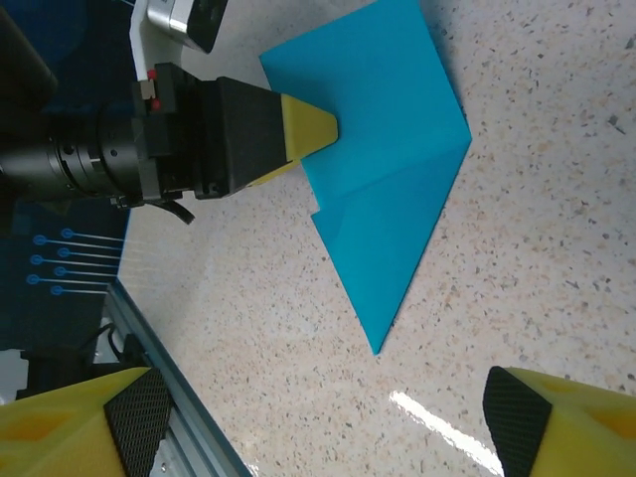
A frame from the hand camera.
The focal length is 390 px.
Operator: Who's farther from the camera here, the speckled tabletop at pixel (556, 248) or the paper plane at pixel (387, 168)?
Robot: the paper plane
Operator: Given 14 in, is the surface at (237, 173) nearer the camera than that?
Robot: yep
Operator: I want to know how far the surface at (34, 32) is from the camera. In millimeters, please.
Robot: 628 mm
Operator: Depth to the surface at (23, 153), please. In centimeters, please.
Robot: 21.3 cm
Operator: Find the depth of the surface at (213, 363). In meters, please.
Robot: 0.391 m
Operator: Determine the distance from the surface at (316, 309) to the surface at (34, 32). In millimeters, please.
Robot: 698 mm
